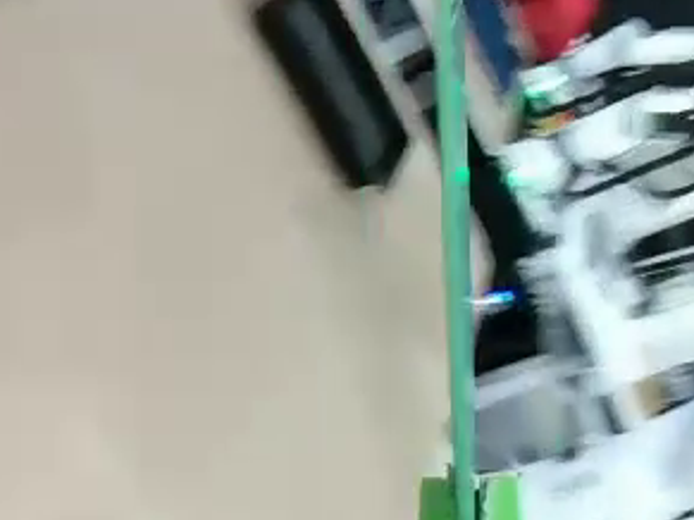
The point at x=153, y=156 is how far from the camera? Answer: ~46.7 cm
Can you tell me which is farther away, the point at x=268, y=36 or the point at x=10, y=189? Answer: the point at x=268, y=36
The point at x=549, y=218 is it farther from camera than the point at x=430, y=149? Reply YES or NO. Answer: YES
